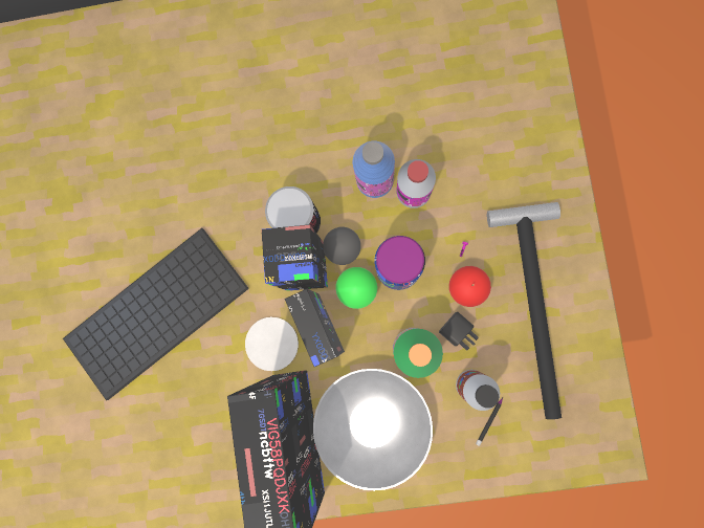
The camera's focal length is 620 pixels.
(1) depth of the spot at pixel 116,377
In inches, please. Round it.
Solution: 40 inches
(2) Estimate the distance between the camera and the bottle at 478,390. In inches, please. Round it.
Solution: 33 inches
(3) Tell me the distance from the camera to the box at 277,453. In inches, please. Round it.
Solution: 28 inches
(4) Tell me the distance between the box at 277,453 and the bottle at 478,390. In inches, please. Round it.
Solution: 12 inches
